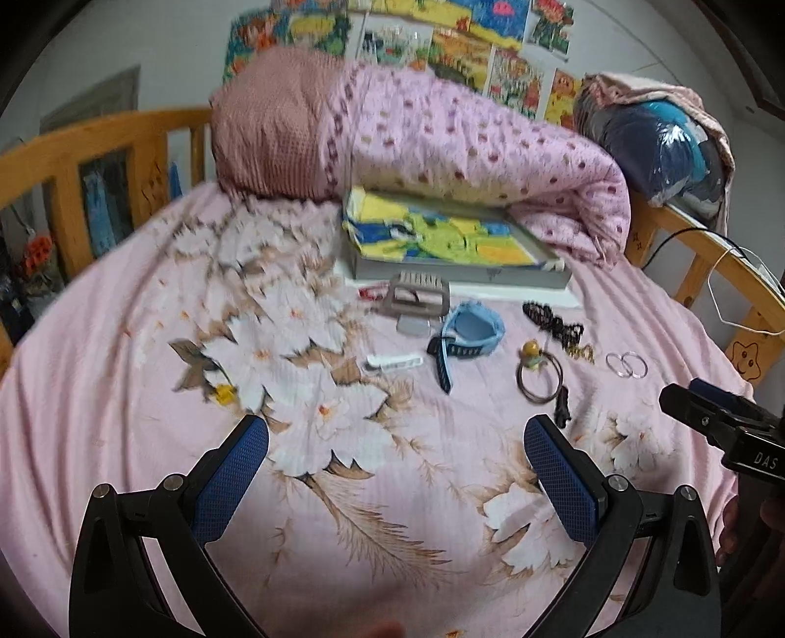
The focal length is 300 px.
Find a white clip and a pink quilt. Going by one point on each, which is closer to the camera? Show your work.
White clip: pixel (374, 364), depth ≈ 24.9 cm
Pink quilt: pixel (393, 497), depth ≈ 16.4 cm
Compare the depths: 16.4 < 24.9
Closer to the camera: pink quilt
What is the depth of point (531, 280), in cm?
40.7
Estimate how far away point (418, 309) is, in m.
0.297
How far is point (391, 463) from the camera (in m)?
0.182
